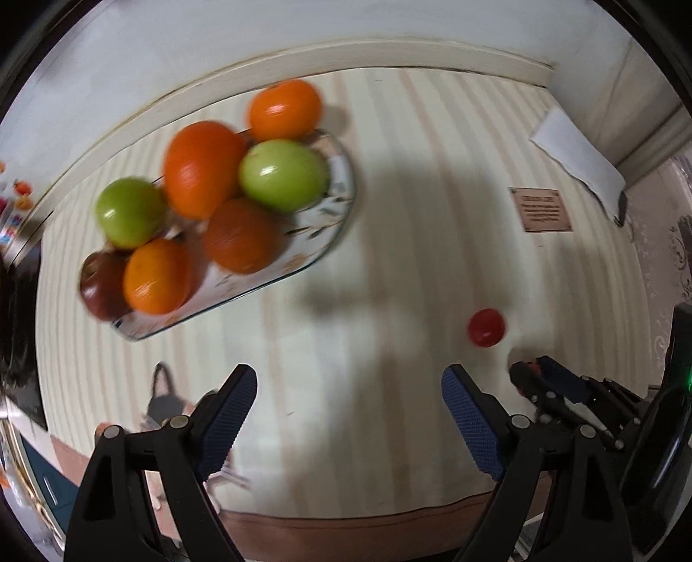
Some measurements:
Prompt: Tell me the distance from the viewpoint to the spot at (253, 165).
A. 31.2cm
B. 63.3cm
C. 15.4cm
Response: C

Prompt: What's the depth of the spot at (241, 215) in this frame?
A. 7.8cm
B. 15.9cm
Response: B

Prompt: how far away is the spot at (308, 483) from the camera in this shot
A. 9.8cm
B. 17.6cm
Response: B

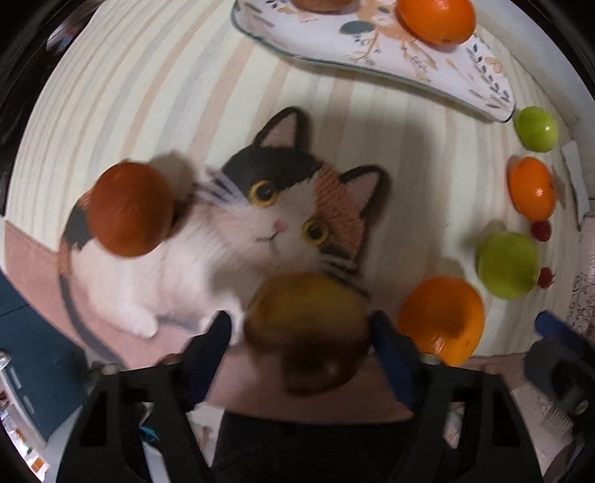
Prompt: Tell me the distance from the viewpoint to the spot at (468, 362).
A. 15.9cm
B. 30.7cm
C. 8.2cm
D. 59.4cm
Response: A

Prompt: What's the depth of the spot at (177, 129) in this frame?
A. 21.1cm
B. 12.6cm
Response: B

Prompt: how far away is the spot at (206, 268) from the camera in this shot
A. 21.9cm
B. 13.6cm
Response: B

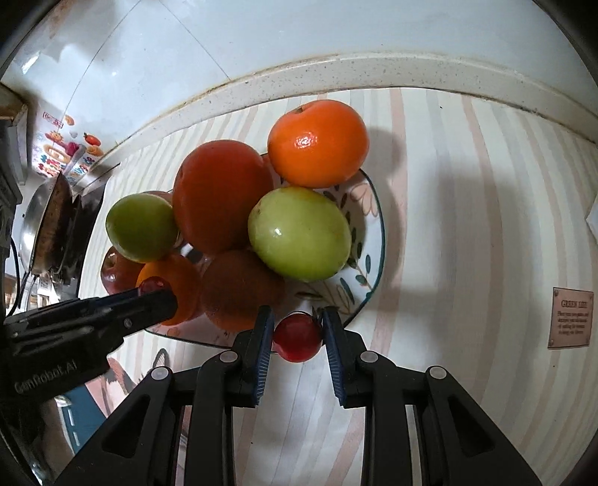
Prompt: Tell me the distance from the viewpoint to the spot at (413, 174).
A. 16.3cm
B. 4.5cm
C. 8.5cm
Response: A

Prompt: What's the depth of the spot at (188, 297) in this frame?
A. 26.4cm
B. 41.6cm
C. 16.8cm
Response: C

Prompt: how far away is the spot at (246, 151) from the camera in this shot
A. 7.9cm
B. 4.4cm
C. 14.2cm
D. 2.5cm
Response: C

